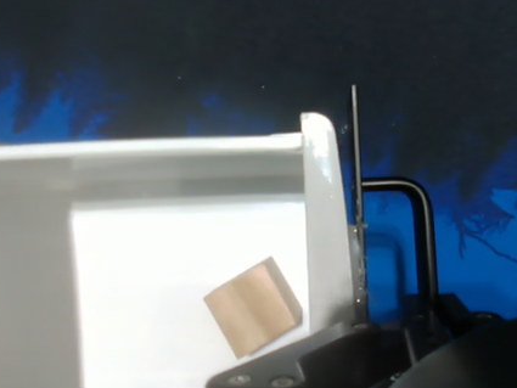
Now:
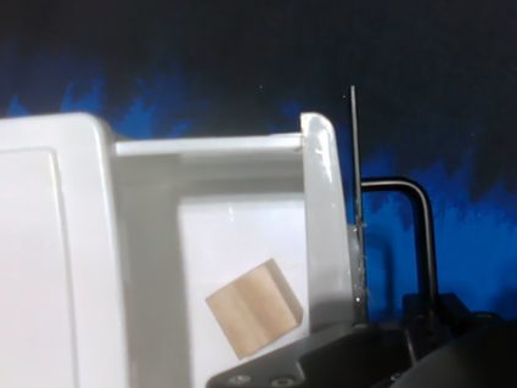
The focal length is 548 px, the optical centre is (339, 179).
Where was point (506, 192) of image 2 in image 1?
[427, 183]
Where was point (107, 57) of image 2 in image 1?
[26, 52]
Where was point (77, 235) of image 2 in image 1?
out of view
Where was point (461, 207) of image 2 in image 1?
[382, 198]
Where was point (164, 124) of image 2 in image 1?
[82, 118]
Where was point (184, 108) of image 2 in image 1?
[101, 102]
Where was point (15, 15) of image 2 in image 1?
out of view
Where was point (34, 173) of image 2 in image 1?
out of view
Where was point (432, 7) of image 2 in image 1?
out of view
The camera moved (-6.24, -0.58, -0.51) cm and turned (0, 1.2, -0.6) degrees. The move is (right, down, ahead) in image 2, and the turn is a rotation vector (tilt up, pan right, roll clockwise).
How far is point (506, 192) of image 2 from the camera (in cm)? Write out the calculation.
Match in image 1: (427, 183)
Lens distortion: small
Corrected for the turn = (427, 183) rotated by (0, -1.2, 0.6) degrees = (415, 184)
Disparity in x = 415 - 506 = -91 px
Pixels from centre = 415 - 339 = 76 px
Depth = (focal length · move right - pixels from centre · move ahead) / disparity = (548 · (-6.24) - 76 · (-0.51)) / (-91) = (-3419.52 - (-38.76)) / (-91) = -3380.76 / (-91) = 37.2 cm
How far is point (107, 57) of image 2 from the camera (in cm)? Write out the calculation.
Match in image 1: (26, 52)
Lens distortion: small
Corrected for the turn = (26, 52) rotated by (0, -1.2, 0.6) degrees = (12, 47)
Disparity in x = 12 - 107 = -95 px
Pixels from centre = 12 - 339 = -327 px
Depth = (focal length · move right - pixels from centre · move ahead) / disparity = (548 · (-6.24) - (-327) · (-0.51)) / (-95) = (-3419.52 - 166.77) / (-95) = -3586.29 / (-95) = 37.8 cm
